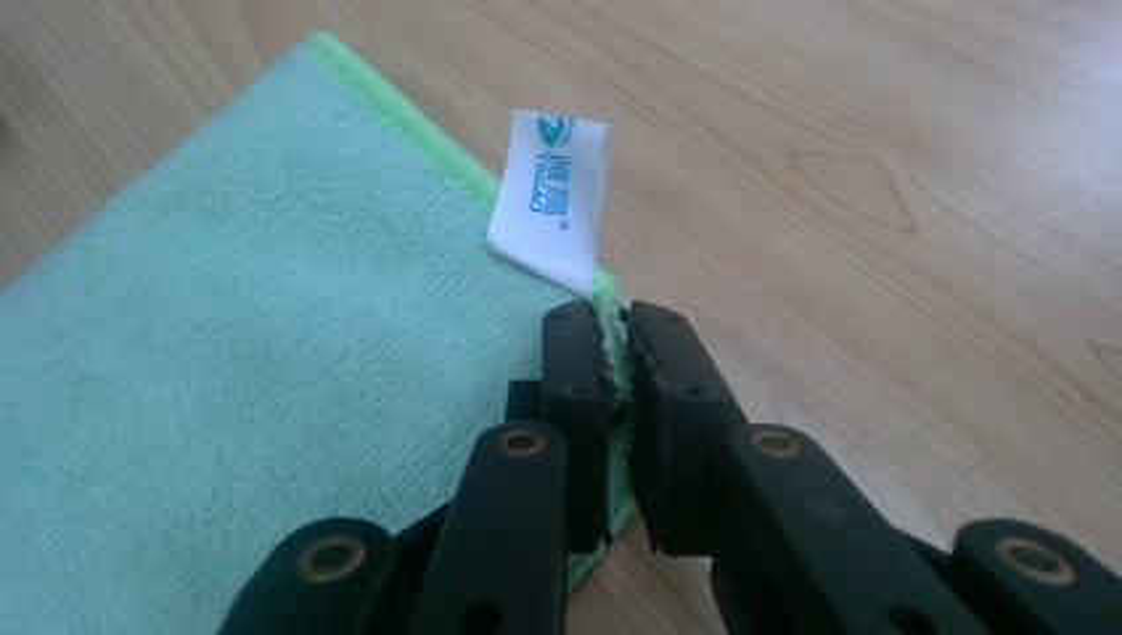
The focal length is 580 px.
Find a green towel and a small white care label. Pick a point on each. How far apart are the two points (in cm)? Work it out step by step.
Green towel: at (271, 337), depth ≈ 9.8 cm
Small white care label: at (554, 175), depth ≈ 11.0 cm
Difference in the image plane ≈ 5.7 cm
Depth difference = 11.0 − 9.8 = 1.2 cm
Distance = √(difference in the image plane² + depth difference²) = √(5.7² + 1.2²) = 5.8 cm
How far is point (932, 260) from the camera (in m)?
0.120
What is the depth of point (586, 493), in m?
0.076
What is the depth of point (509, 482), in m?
0.064
